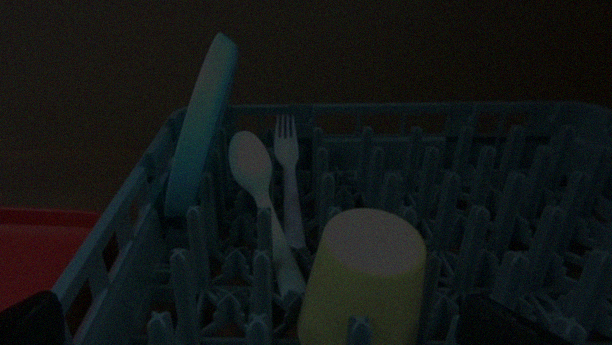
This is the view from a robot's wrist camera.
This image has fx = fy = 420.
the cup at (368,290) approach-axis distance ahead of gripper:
3.8 inches
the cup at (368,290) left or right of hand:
Right
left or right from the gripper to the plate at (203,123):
Left
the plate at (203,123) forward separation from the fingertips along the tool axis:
9.2 inches
